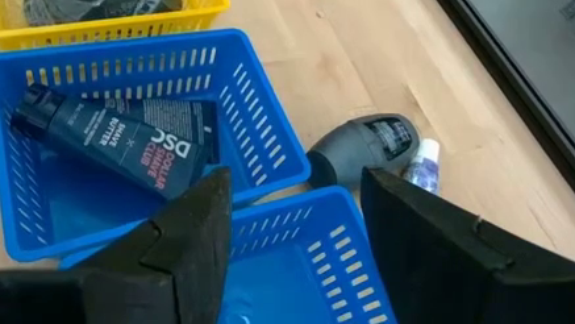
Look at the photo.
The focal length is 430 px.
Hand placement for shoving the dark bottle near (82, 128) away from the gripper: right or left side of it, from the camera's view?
right
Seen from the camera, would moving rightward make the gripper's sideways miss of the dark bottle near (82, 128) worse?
yes
